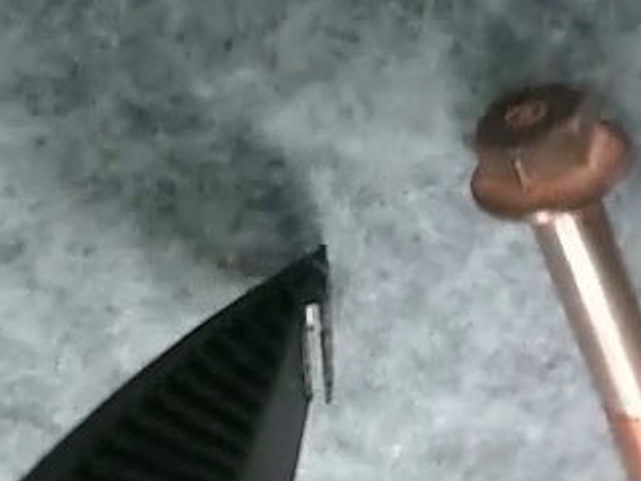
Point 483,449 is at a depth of 146 mm.
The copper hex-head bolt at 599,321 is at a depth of 127 mm.
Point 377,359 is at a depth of 139 mm.
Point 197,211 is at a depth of 129 mm.
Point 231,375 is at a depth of 109 mm.
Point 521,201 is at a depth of 117 mm.
